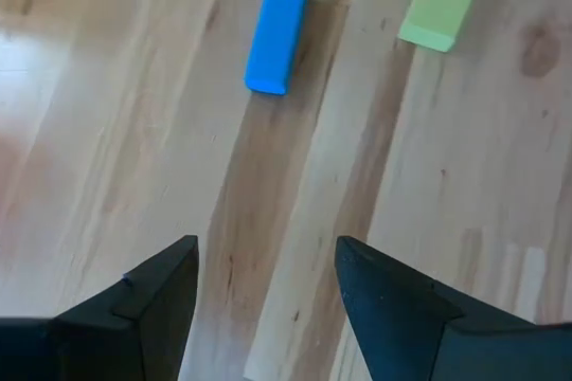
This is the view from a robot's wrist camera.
<question>Is the blue bar at pixel (278, 30) to the gripper's left or to its right? Return JSON.</question>
<answer>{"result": "right"}</answer>
